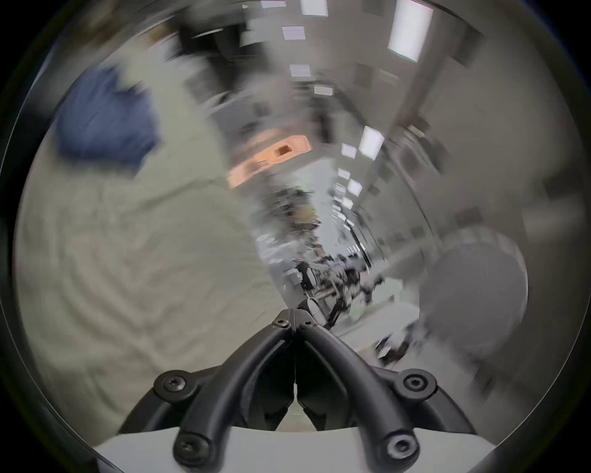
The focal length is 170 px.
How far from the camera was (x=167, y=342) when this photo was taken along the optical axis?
275 millimetres
